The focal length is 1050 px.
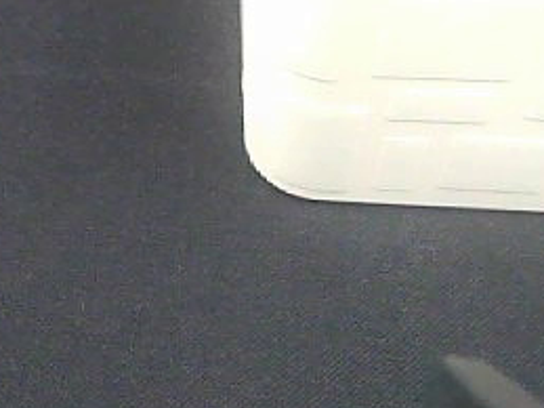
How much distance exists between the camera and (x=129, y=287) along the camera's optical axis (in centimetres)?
37.6

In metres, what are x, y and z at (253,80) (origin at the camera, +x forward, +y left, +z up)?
(0.367, 0.007, 0.043)

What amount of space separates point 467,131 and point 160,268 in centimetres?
11.7

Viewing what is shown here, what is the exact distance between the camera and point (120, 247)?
1.269 feet

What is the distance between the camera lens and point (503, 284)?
15.35 inches

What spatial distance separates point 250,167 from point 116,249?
66 mm

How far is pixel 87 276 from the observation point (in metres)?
0.378

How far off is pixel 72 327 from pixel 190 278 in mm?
46

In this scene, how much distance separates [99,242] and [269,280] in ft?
0.211

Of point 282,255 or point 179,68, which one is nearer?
point 282,255

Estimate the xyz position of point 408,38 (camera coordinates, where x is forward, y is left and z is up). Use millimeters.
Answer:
(317, -40, 49)

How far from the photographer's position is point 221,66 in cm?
44.9

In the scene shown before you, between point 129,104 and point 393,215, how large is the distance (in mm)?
117

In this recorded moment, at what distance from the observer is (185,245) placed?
1.279 ft

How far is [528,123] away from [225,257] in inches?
4.50

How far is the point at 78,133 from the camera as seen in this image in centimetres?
42.0

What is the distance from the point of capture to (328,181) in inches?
15.41

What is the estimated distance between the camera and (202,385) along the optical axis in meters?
0.355

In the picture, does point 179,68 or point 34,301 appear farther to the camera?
point 179,68

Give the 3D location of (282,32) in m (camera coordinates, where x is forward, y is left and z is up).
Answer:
(0.325, -0.003, 0.053)
